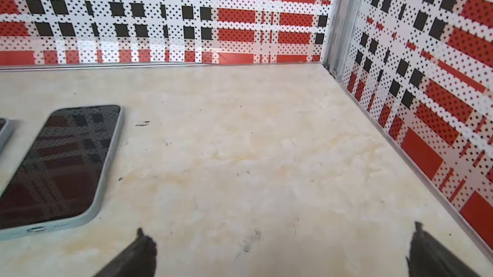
Operator: Where does the phone case @ x=14, y=232 sit, left or right, with respect to the gripper? Tell me briefly.
Robot: The answer is left.
Operator: What forward distance along the gripper's axis separates the fingertips from the phone case @ x=14, y=232? Tell me briefly.
Robot: 73 millimeters from the fingertips.
